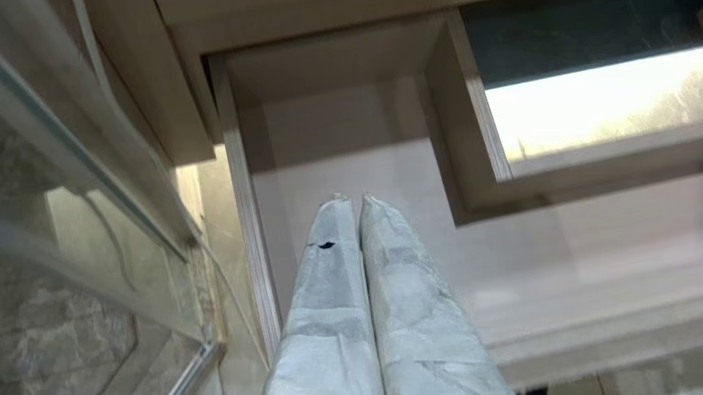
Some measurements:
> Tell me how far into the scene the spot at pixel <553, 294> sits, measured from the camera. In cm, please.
Depth: 69.6cm.
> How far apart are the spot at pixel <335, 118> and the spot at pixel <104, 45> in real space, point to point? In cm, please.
My estimate is 31.5cm.
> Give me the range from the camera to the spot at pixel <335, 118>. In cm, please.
It's 73.9cm away.
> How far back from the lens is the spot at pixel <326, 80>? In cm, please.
71.7cm or so.
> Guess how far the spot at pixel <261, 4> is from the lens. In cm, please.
Roughly 50.4cm.
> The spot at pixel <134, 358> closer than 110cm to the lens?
yes
